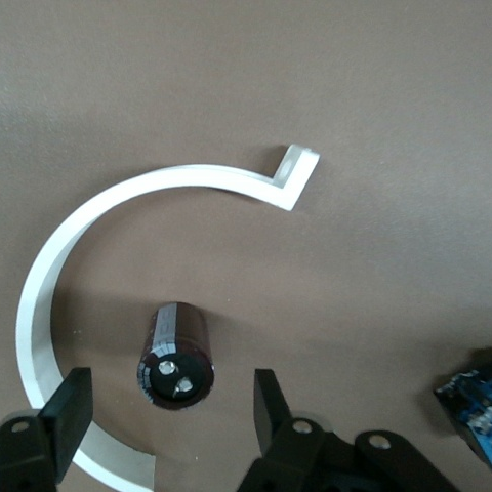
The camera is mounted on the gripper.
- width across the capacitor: 1.0 inches
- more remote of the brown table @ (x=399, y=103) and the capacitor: the brown table
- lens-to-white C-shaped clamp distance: 6.8 inches
